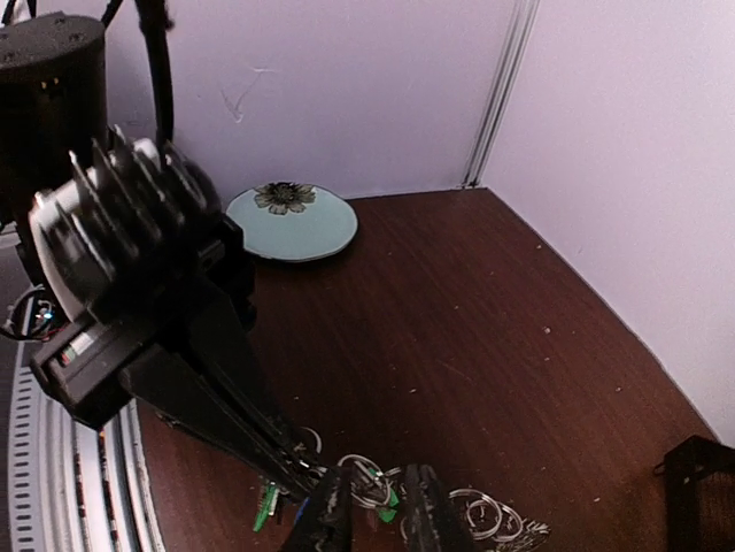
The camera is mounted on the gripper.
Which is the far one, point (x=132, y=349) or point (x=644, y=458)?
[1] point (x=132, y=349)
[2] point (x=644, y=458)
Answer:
2
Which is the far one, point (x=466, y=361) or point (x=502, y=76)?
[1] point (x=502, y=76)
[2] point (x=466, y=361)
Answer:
1
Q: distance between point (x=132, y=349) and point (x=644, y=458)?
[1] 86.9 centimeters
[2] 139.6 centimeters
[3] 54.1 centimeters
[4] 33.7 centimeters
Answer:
3
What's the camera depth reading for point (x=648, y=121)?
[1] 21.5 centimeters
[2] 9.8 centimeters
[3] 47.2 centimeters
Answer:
3
